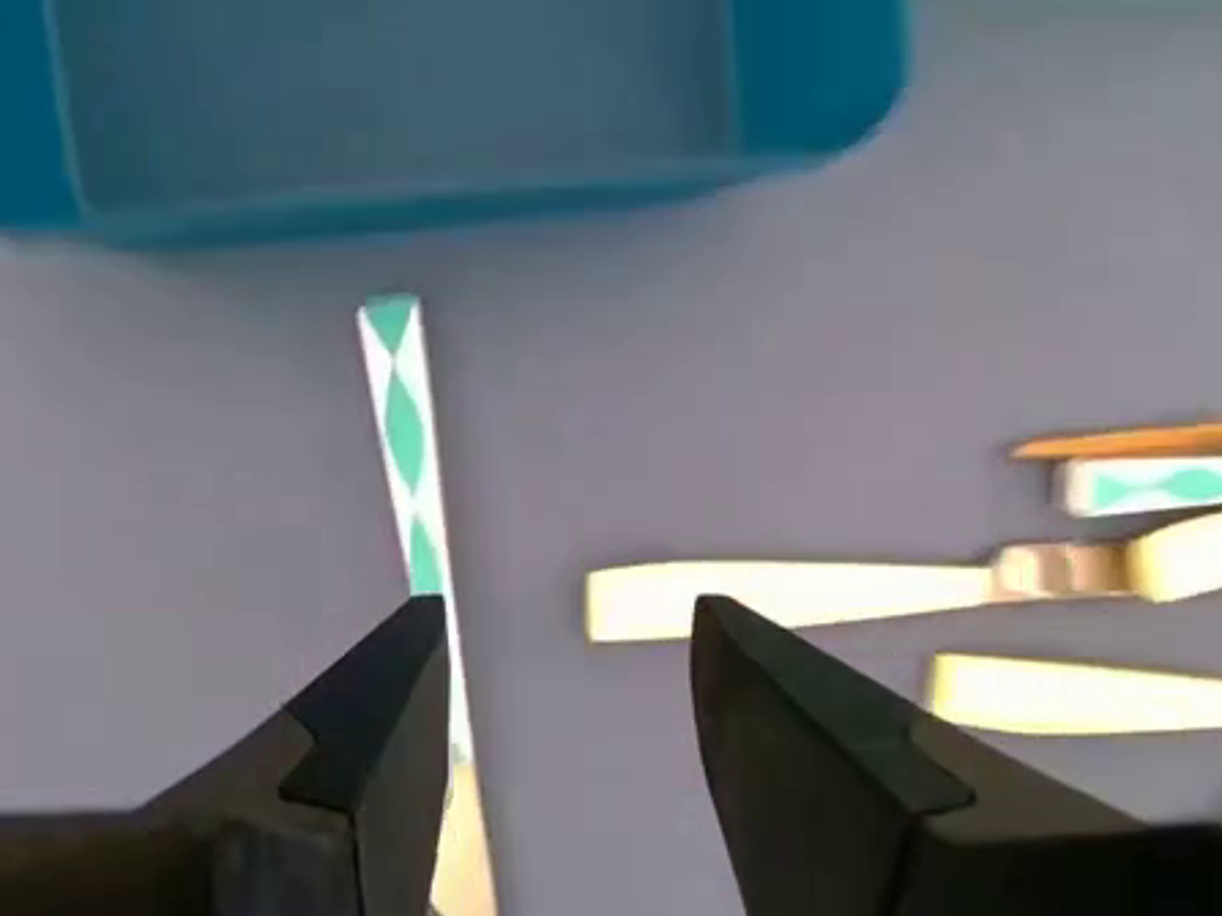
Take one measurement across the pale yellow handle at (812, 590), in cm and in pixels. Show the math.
Real size ≈ 11.4 cm
Edges: (587, 606), (991, 579)
Apparent size = √((991 - 587)² + (606 - 579)²) = 405 px
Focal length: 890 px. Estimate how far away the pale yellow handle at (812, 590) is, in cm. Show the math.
Distance = focal length × real size / apparent size = 890 × 11.4 / 405 = 25.1 cm
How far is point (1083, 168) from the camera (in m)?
0.237
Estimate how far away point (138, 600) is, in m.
0.234
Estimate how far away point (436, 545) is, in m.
0.236
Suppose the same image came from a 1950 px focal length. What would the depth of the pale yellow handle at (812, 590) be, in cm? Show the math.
Distance = focal length × real size / apparent size = 1950 × 11.4 / 405 = 54.9 cm
